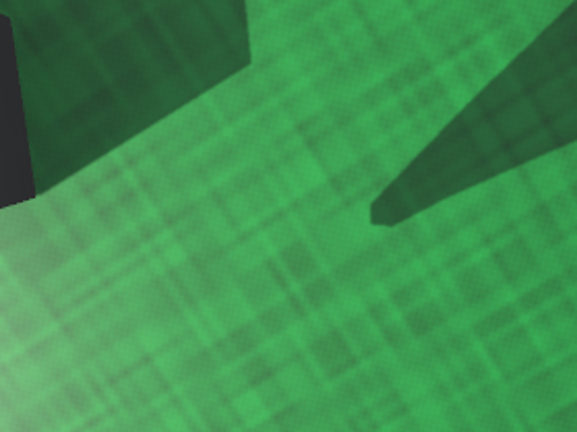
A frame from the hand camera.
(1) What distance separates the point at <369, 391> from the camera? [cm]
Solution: 20.0
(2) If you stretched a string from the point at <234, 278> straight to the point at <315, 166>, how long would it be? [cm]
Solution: 3.3
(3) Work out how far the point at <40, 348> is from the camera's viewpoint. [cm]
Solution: 19.4
